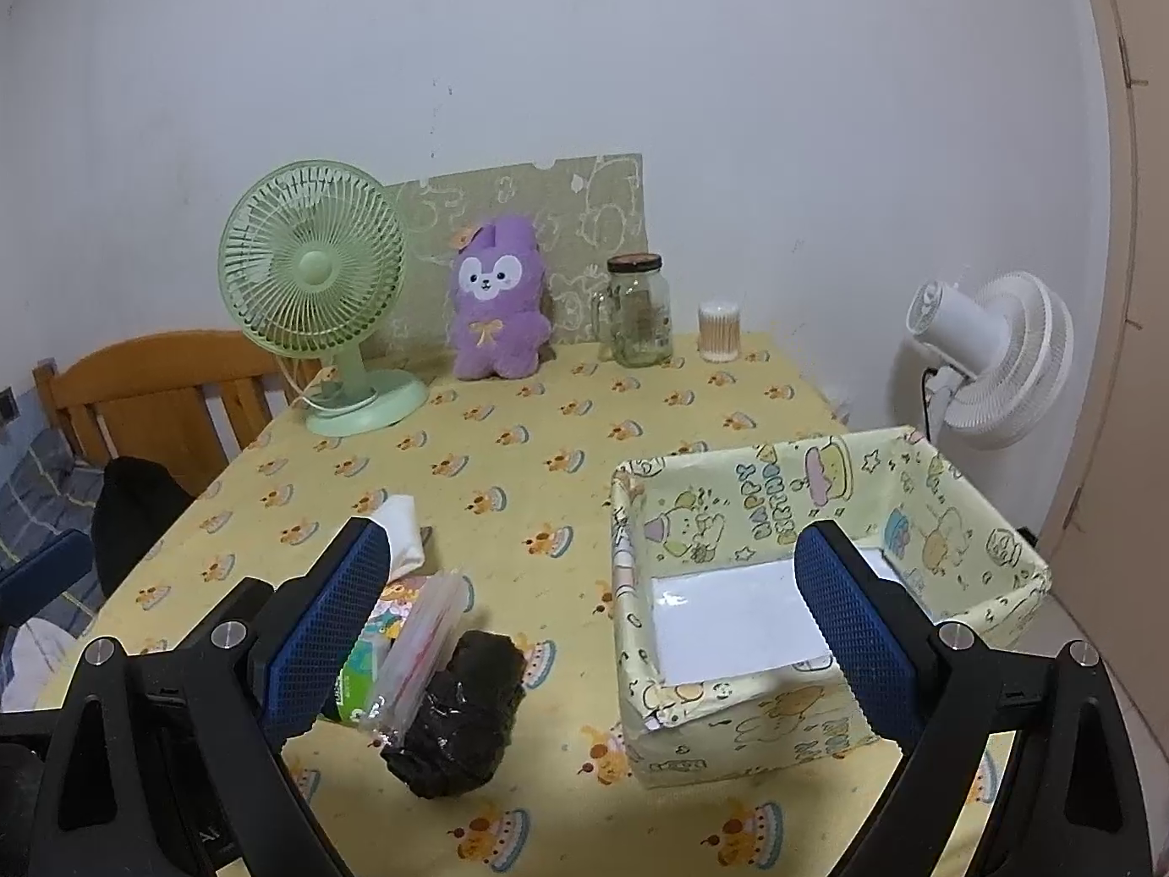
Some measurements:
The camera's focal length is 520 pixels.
> Can you estimate how wide the purple plush toy at (498,329) actually is? I need it in centimetres. Digits only.
12.1
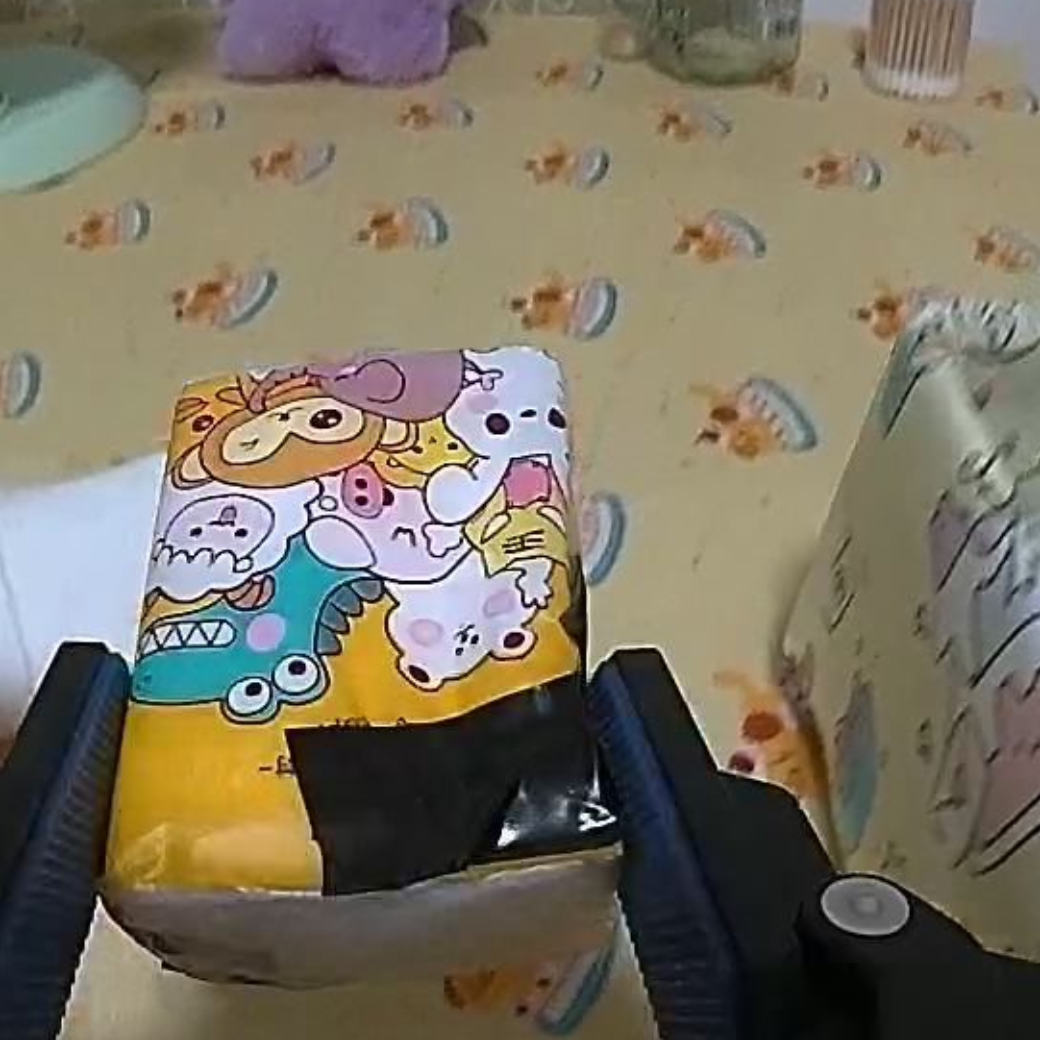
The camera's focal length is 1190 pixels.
> Can you estimate how wide the cartoon-printed tissue pack at (362,779) actually is? I need it in centimetres. Digits only.
4.6
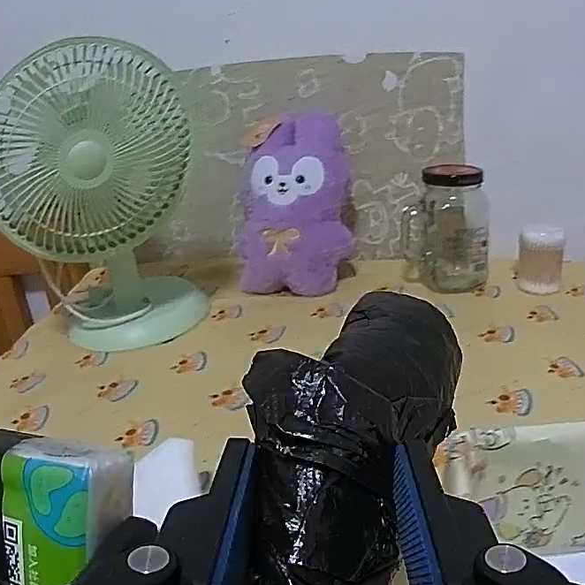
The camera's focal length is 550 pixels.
> Can you estimate how wide the purple plush at (292,242) actually is? I need it in centimetres. Digits only.
12.1
